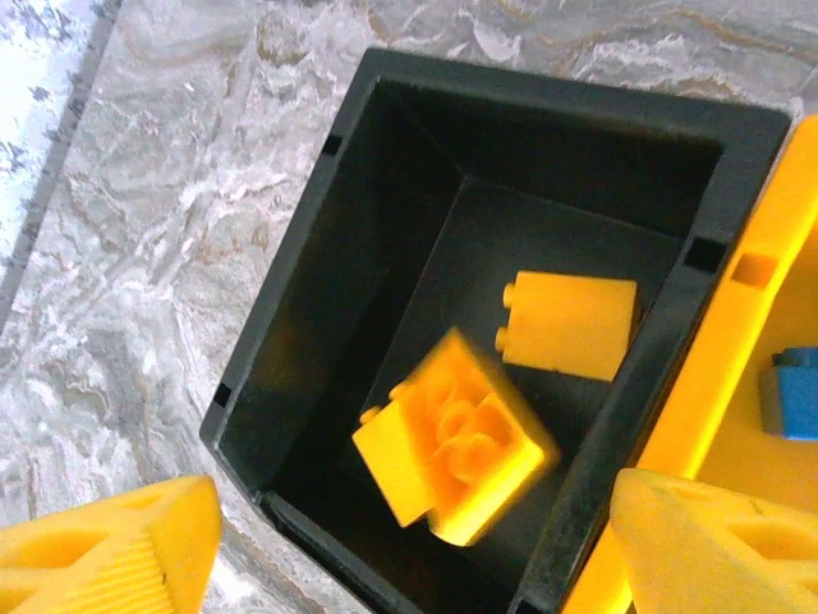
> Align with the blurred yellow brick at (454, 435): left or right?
Right.
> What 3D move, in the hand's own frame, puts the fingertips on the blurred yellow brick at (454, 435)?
Right 1.3cm; down 3.4cm; forward 5.9cm.
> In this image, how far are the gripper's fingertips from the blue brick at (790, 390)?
11.4cm.
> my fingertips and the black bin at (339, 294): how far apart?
10.5cm.
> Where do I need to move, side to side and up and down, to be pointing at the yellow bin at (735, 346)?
Right 6.6cm; up 2.1cm.
